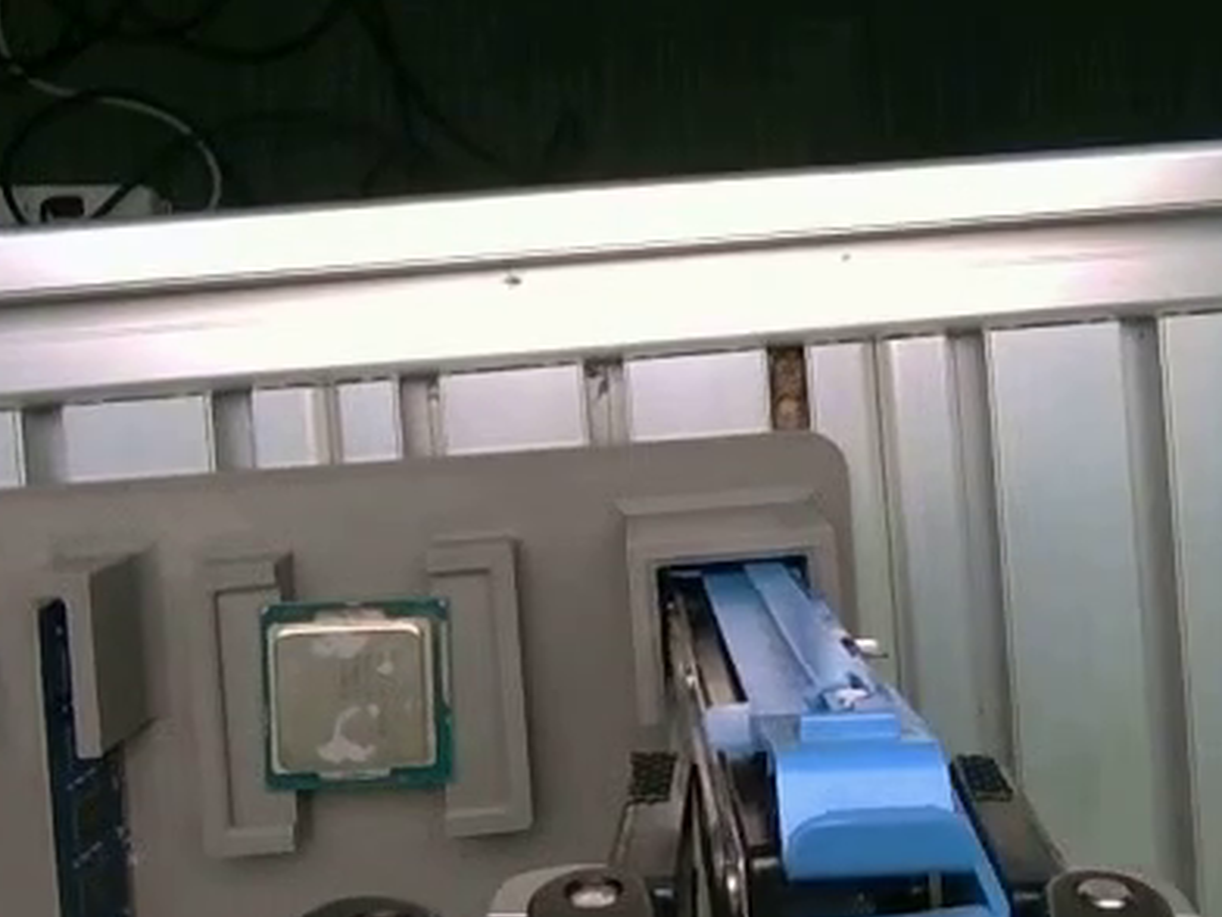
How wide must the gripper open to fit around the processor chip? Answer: My estimate is 1.4 inches.
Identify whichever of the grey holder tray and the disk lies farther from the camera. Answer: Looks like the grey holder tray.
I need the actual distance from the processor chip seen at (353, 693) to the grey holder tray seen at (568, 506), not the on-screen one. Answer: About 2.2 inches, straight-line.
